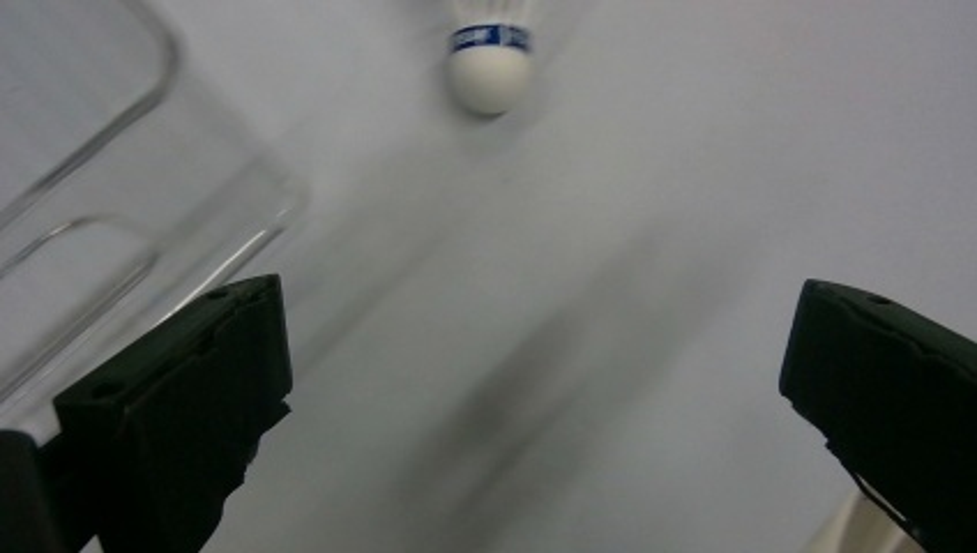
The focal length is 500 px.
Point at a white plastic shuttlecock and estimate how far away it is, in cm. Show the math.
Pixel: (489, 63)
Edge pixels: (450, 57), (528, 57)
Span in the image = 528 - 450 = 78 px
Actual span ≈ 2.4 cm
Distance from the camera = focal length × actual span / span in the image = 500 × 2.4 / 78 = 15.4 cm
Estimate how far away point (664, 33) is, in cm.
18.0
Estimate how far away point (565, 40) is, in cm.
17.8
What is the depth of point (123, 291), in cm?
15.8
